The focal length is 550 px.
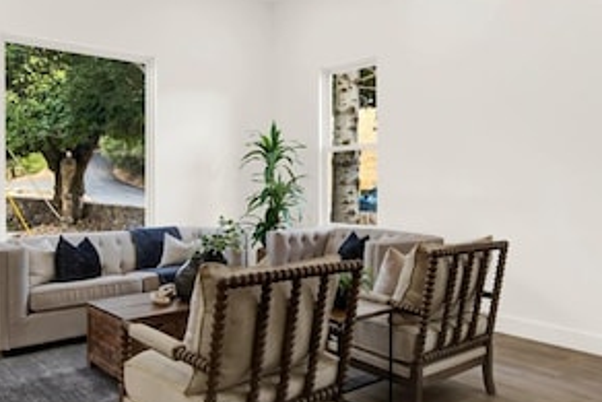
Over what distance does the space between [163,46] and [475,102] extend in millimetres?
3364

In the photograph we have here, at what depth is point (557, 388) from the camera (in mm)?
3375

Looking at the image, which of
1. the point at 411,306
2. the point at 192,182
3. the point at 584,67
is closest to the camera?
the point at 411,306

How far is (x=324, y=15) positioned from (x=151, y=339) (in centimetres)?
471

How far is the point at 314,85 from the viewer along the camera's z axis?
6.37 metres

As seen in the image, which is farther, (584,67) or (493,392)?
(584,67)

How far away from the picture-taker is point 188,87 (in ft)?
20.6

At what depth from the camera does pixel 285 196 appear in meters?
6.42

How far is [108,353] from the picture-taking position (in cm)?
378

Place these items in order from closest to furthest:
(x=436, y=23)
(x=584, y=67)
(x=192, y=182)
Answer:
(x=584, y=67)
(x=436, y=23)
(x=192, y=182)

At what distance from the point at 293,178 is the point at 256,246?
2.94 feet

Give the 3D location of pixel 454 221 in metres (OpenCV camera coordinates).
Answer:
(1.41, 0.18, 4.93)

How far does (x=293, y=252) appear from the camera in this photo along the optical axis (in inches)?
208

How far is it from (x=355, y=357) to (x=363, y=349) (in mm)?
88

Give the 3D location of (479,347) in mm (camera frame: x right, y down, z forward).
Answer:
(1087, 878, 3304)

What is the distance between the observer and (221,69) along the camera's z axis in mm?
6518

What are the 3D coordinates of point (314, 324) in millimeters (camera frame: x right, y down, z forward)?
(66, 506, 2307)

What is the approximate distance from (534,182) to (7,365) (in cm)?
412

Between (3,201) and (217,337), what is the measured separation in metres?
3.95

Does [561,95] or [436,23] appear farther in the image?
[436,23]

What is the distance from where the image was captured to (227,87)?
659 cm

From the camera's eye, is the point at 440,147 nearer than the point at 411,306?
No

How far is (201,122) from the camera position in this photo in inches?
252
